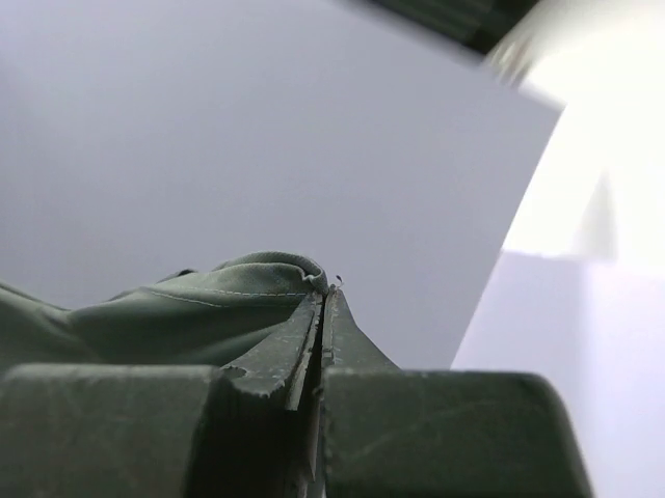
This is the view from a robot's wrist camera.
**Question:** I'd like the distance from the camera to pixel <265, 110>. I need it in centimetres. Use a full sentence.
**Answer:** Pixel <265, 110> lies at roughly 86.3 cm from the camera.

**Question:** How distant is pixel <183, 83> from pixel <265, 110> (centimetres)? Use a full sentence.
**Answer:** The Euclidean distance from pixel <265, 110> to pixel <183, 83> measures 18.2 cm.

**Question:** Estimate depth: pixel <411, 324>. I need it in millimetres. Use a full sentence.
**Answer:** The camera is separated from pixel <411, 324> by 893 mm.

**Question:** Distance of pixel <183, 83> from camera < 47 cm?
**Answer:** no

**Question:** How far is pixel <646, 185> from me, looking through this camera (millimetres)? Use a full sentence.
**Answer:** In this image, the depth of pixel <646, 185> is roughly 699 mm.

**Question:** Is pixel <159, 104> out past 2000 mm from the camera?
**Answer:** no

